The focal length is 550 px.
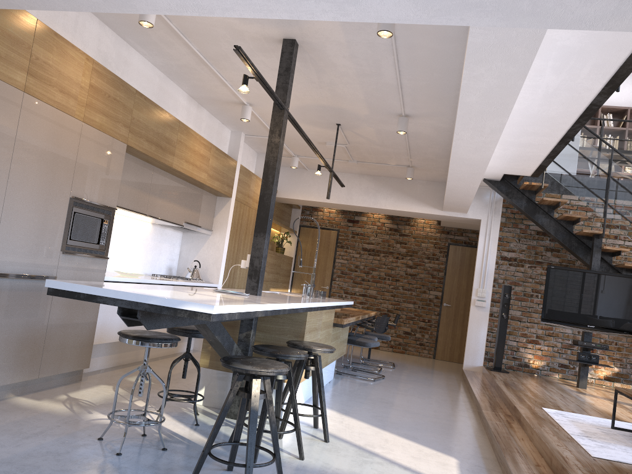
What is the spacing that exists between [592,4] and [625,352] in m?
6.95

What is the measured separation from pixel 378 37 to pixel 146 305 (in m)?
2.63

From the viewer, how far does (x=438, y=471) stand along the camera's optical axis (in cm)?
344

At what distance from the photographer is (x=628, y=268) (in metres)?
7.29

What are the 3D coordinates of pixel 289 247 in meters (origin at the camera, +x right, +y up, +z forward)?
(-0.52, -0.03, 10.53)

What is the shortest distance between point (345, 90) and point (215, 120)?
7.07 ft

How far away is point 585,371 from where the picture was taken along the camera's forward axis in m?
7.04

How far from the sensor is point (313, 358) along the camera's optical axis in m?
3.84

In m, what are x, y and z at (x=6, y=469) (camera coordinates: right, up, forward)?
(-1.44, -1.04, 2.55)

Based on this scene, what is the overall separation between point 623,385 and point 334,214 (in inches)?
217

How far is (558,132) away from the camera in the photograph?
541 centimetres

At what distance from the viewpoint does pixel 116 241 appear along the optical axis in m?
5.70

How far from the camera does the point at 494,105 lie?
12.2 feet

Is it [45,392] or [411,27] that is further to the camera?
[45,392]

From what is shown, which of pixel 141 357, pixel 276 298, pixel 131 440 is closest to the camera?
pixel 131 440

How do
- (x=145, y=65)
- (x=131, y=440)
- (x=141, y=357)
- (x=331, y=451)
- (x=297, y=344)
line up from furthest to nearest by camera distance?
(x=141, y=357), (x=145, y=65), (x=297, y=344), (x=331, y=451), (x=131, y=440)

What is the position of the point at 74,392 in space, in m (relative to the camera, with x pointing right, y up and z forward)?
(-1.81, -1.10, 4.09)

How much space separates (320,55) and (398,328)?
663 cm

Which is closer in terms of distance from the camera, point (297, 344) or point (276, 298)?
point (297, 344)

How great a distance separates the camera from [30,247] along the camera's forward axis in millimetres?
3668

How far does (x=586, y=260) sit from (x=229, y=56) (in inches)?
219

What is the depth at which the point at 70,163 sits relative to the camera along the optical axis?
3956 millimetres

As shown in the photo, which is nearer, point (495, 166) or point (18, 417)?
point (18, 417)
